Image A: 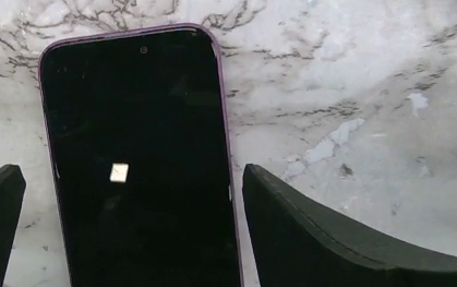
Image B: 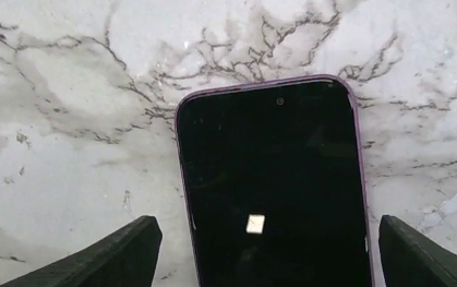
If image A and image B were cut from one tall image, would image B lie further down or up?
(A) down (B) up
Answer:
B
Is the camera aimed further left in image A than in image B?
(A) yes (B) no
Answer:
B
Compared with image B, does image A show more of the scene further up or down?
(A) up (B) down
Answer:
B
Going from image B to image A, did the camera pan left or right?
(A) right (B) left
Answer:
A
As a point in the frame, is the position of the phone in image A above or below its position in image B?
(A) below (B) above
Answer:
B
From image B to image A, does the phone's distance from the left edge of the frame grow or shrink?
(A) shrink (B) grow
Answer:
A
